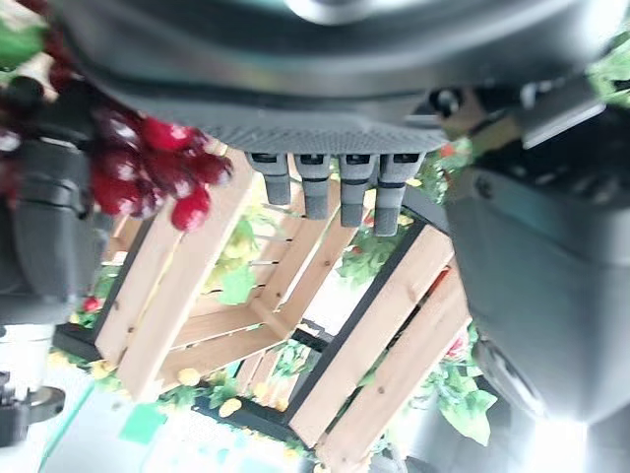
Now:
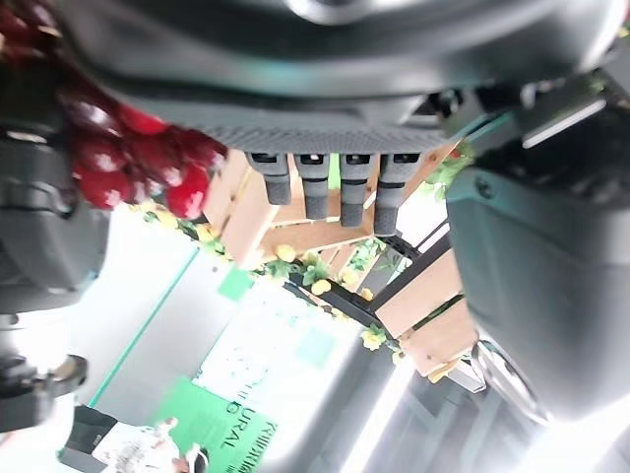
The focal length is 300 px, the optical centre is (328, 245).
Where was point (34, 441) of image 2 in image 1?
out of view
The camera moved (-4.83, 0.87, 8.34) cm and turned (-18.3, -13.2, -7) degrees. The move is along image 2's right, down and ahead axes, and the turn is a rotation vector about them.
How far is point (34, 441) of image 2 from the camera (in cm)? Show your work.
Match in image 1: out of view, so can't triangulate
Depth ≈ 16.7 cm
